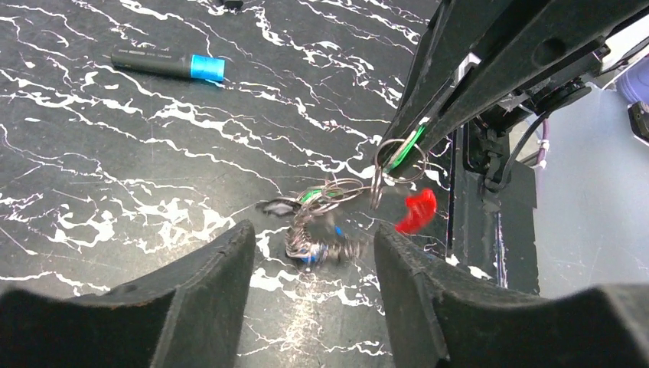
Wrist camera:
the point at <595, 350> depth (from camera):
35 millimetres
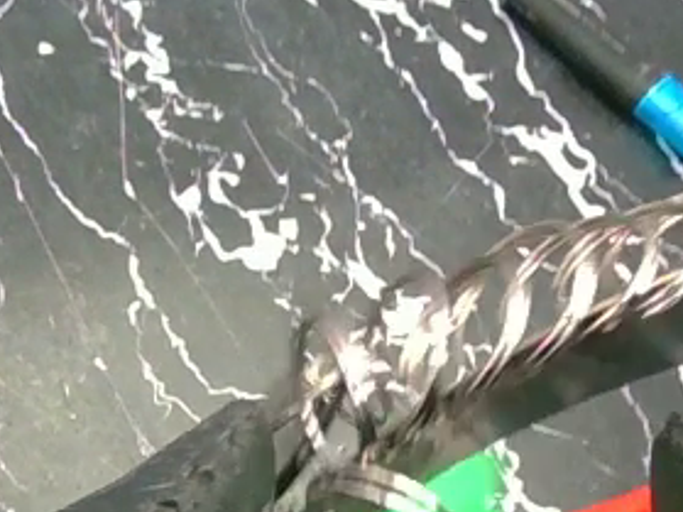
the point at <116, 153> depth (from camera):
364 millimetres
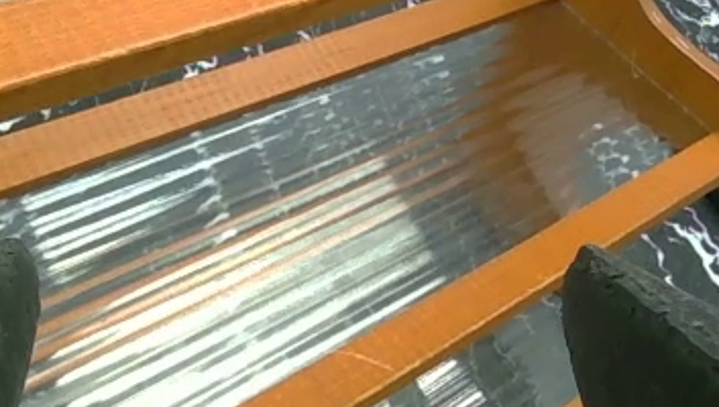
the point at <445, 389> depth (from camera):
470 millimetres
